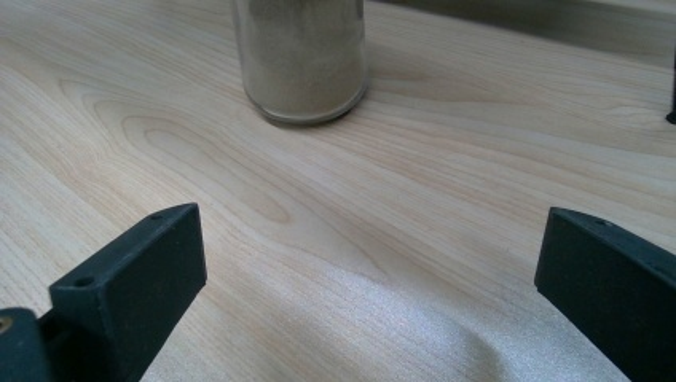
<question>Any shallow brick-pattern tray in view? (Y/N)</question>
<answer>N</answer>
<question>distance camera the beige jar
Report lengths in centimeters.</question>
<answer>13.2</answer>
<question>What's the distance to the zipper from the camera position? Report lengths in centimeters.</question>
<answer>not in frame</answer>
